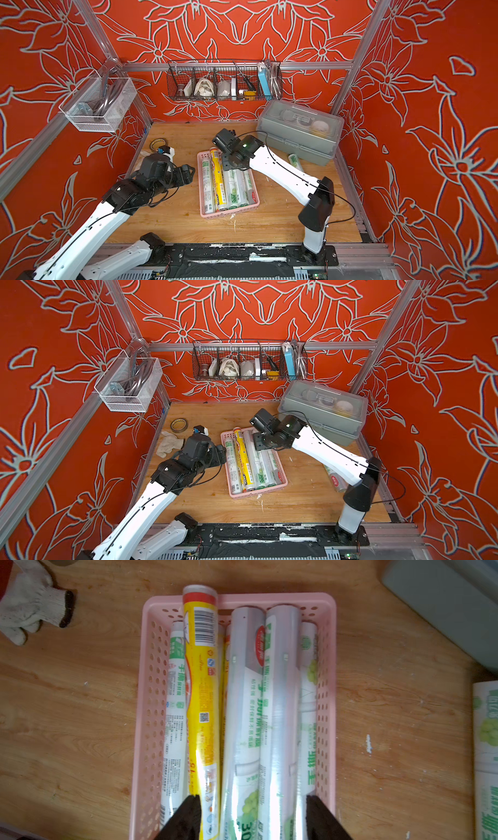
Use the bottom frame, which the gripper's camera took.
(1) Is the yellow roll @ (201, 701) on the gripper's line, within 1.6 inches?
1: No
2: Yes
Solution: 1
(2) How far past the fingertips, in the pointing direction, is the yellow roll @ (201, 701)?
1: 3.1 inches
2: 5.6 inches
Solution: 2
